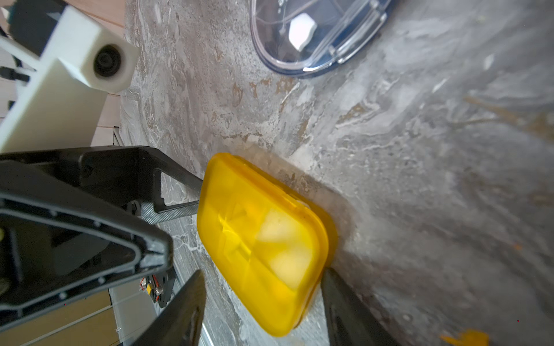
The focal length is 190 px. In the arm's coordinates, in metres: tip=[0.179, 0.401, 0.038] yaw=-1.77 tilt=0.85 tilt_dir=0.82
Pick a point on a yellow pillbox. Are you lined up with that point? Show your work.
Yellow pillbox: pixel (264, 248)
Spot straight below the gripper: (273, 277)
Gap right in the picture ~ -0.006 m
Gap up in the picture ~ 0.012 m
Picture right, in the arm's axes = (cos(yaw), sin(yaw)) = (cos(-1.77), sin(-1.77)) = (-0.198, -0.980)
Picture up, in the arm's axes = (-sin(yaw), cos(yaw)) = (0.980, -0.198)
Move = gap right * picture right + gap up * picture up = -0.006 * (-0.198, -0.980) + 0.012 * (0.980, -0.198) = (0.013, 0.004) m
Goal = tip + move = (0.179, 0.401) + (0.013, 0.004) = (0.192, 0.405) m
Distance to move = sqrt(0.013**2 + 0.004**2) = 0.014 m
Lined up (within 0.02 m)? 0.014 < 0.02, so yes
